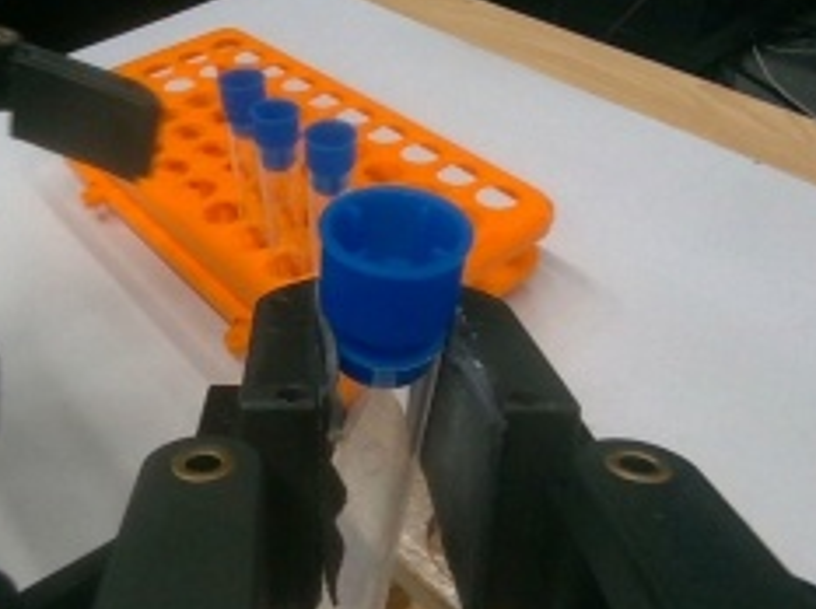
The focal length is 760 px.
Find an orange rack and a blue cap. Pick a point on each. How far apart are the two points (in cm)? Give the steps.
Orange rack: pixel (180, 208), depth: about 32.2 cm
Blue cap: pixel (397, 232), depth: about 7.2 cm
Difference in the image plane: about 6.9 cm
Depth difference = 32.2 - 7.2 = 25.0 cm
Straight-line distance = sqrt(difference in the image plane^2 + depth difference^2) = sqrt(6.9^2 + 25.0^2) = 25.9 cm
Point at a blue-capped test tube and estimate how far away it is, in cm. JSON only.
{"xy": [330, 134], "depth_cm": 22.7}
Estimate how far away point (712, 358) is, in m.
0.302
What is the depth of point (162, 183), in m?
0.338
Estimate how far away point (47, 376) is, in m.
0.321
